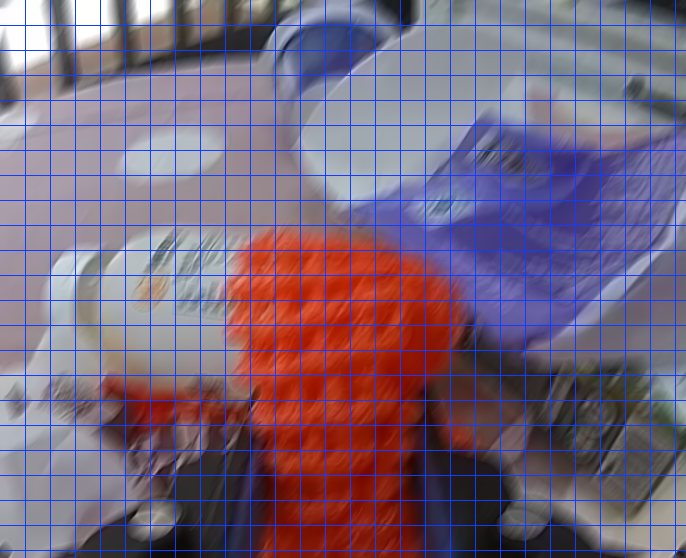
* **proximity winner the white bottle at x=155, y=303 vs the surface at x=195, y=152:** the white bottle at x=155, y=303
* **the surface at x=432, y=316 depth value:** 4.4 in
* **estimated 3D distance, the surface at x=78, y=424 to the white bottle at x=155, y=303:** 1.9 in
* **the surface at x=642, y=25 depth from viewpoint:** 23.8 in
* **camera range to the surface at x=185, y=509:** 3.3 in
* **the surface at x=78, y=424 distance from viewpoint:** 6.3 in
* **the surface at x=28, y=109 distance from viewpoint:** 18.5 in
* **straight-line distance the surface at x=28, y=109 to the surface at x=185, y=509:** 19.6 in
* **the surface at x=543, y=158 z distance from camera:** 9.2 in
